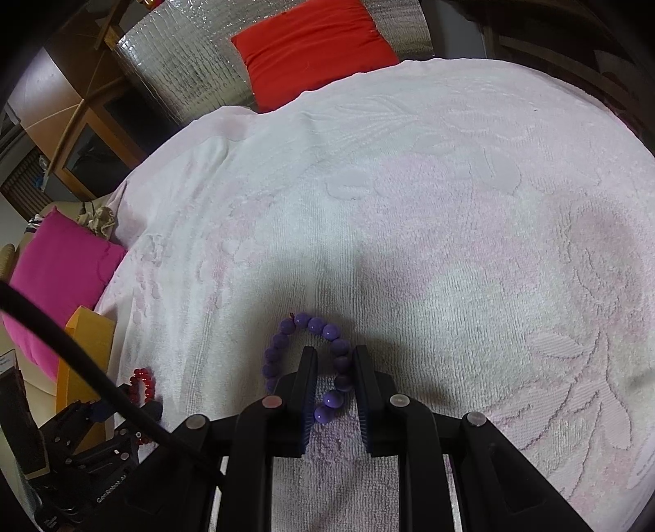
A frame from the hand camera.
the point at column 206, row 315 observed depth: 18 cm
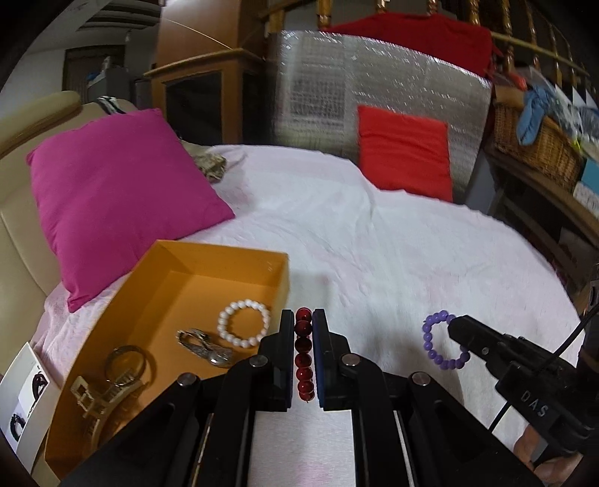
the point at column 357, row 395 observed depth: 6 cm
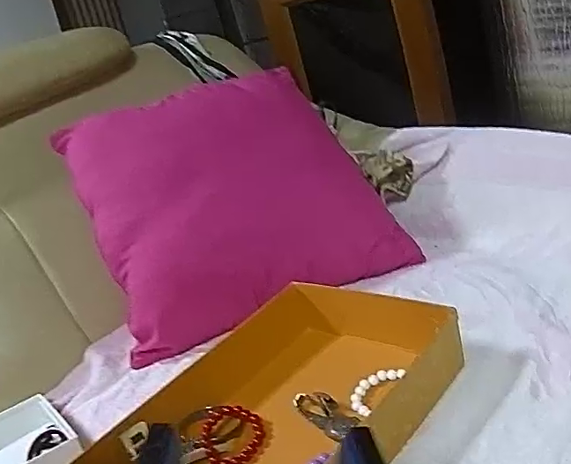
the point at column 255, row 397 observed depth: 51 cm
